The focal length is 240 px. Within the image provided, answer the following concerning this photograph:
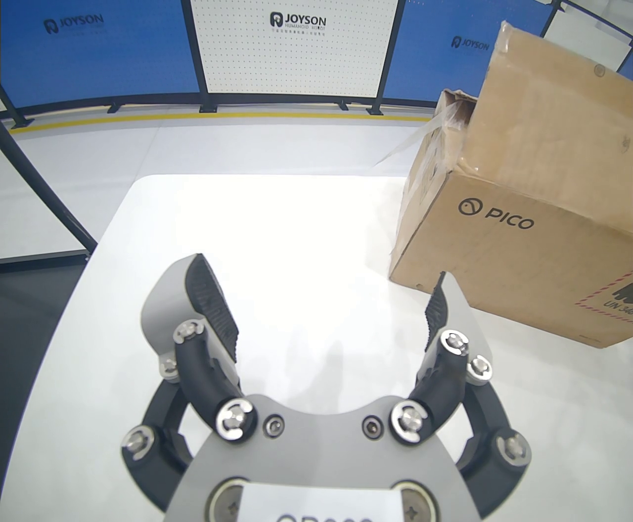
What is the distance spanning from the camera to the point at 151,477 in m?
0.059

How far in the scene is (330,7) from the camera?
1551 mm

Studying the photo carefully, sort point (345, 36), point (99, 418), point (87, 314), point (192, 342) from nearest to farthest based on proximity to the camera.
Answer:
point (192, 342) < point (99, 418) < point (87, 314) < point (345, 36)

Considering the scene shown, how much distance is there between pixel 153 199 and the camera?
1.185 feet

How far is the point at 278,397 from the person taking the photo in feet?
0.722

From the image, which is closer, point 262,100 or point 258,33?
point 258,33

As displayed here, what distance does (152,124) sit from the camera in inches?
64.48

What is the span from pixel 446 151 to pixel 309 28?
216.4cm

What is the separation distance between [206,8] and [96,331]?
2139mm

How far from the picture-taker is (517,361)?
262 mm

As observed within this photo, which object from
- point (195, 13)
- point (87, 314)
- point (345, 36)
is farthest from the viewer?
point (345, 36)

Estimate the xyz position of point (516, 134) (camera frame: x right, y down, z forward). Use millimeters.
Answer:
(150, -98, 173)

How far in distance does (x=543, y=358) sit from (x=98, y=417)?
47.0 centimetres

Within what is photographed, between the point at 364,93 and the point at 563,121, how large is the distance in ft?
7.807

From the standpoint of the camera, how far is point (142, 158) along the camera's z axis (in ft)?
4.560

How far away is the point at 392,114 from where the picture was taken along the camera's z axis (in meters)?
2.203

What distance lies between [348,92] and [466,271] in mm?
2342

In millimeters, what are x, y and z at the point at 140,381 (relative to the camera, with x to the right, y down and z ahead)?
(-172, 114, 212)

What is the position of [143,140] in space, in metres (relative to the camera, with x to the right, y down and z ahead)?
(-1.199, -0.799, 1.503)

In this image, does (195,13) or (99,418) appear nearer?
(99,418)

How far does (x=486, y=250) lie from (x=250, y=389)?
26.3cm

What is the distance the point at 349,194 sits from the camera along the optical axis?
41.4 cm

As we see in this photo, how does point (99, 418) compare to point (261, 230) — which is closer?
point (99, 418)
